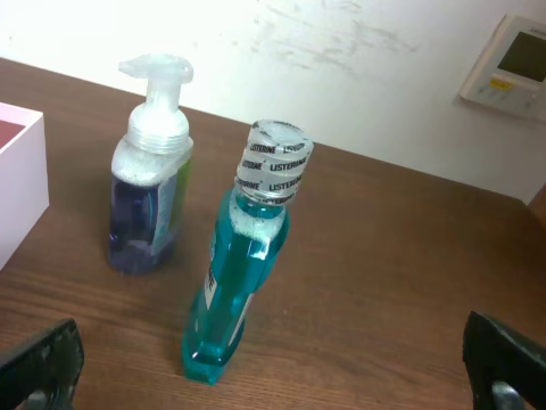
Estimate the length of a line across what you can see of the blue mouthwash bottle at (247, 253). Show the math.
Physical size ≈ 3.6 cm
Endpoints: (210, 243), (273, 261)
Size in pixels = √((273 - 210)² + (261 - 243)²) = 66 px
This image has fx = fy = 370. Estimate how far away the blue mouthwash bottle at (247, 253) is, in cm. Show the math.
Distance = focal length × physical size / size in pixels = 370 × 3.6 / 66 = 20.2 cm
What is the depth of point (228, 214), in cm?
19.0
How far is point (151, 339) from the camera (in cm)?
26.5
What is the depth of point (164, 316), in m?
0.283
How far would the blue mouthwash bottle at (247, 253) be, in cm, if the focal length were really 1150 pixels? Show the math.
Distance = focal length × physical size / size in pixels = 1150 × 3.6 / 66 = 62.7 cm
